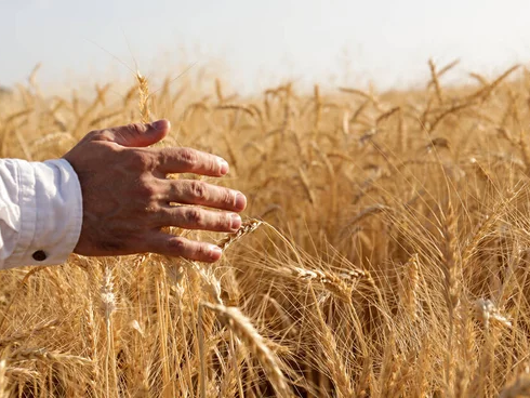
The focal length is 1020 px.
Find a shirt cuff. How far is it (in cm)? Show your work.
Pixel: (47, 214)
Endpoints: (39, 265), (55, 159)
Apparent size = √((55 - 39)² + (265 - 159)²) = 107 px
Actual size ≈ 10.5 cm
Distance = focal length × actual size / apparent size = 1020 × 10.5 / 107 = 100.1 cm
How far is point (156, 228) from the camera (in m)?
1.01
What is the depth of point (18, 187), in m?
0.99
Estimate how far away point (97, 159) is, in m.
1.02
